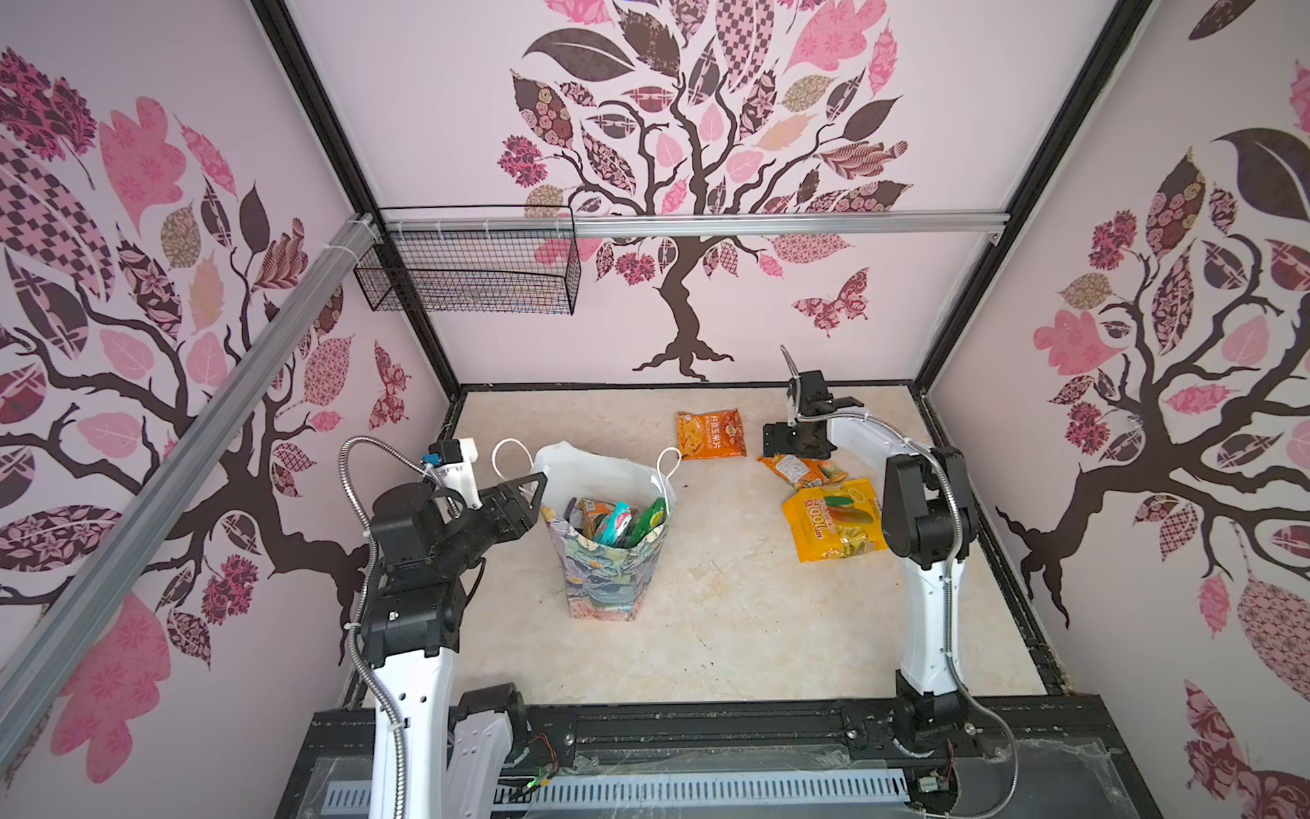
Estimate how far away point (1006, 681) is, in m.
0.809
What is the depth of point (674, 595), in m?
0.896
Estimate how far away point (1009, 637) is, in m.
0.869
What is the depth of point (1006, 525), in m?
0.996
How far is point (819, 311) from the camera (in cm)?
114.4
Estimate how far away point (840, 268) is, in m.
1.049
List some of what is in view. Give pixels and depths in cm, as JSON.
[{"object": "patterned paper gift bag", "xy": [608, 520], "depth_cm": 73.8}, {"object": "green white snack bag", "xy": [655, 514], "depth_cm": 77.2}, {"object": "teal snack packet", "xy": [618, 528], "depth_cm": 73.9}, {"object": "orange mango snack bag", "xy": [594, 511], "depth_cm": 90.5}, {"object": "black base frame", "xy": [1046, 759], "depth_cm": 74.0}, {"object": "black wire basket", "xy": [445, 274], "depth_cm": 122.7}]
